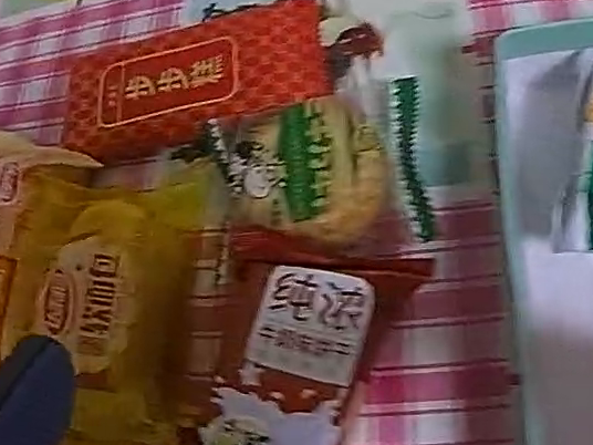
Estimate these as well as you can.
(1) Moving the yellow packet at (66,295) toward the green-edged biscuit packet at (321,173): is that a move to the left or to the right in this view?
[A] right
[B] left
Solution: A
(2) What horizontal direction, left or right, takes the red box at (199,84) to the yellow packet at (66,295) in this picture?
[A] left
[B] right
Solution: A
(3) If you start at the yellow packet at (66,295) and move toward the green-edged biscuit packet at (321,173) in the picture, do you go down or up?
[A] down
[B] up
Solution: B
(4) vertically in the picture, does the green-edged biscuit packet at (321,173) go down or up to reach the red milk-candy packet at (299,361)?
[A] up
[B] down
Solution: B
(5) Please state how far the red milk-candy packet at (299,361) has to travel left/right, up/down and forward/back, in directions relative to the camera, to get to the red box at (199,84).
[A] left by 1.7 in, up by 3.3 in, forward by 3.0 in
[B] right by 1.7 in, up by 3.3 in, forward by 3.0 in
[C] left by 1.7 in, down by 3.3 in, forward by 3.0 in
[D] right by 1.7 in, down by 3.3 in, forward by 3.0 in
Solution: A
